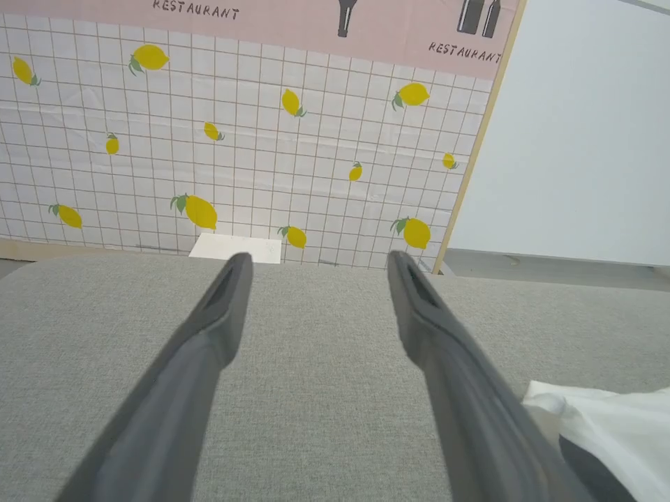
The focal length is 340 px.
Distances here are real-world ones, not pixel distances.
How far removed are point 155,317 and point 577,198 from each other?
4.414ft

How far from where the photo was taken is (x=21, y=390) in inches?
8.84

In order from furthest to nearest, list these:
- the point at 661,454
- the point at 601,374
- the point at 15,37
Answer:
1. the point at 15,37
2. the point at 601,374
3. the point at 661,454

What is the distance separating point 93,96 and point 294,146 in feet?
1.552

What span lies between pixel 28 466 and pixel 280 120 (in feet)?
2.495

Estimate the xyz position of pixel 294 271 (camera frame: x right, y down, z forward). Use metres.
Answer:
(-0.052, 0.025, 0.423)

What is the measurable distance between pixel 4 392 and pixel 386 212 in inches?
33.39

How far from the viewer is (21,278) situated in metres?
0.339

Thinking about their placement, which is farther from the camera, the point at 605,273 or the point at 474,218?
the point at 605,273

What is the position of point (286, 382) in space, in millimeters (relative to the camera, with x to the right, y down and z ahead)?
(-38, 101, 266)

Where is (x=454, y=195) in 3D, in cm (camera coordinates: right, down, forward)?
(31.8, -15.1, 95.2)

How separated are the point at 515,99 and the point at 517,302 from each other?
816mm

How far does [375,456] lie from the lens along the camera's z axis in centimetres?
22.7

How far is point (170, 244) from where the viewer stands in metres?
0.923

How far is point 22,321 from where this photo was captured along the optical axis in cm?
28.3

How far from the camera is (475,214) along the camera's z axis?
46.64 inches

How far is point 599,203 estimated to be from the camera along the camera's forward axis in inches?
48.09

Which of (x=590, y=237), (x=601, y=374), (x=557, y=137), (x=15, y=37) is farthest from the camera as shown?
(x=590, y=237)

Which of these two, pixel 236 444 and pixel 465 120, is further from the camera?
pixel 465 120

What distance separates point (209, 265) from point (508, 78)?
989 mm

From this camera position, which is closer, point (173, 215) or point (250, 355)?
point (250, 355)

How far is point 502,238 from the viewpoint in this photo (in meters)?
1.244

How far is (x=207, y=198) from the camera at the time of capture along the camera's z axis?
0.870 meters
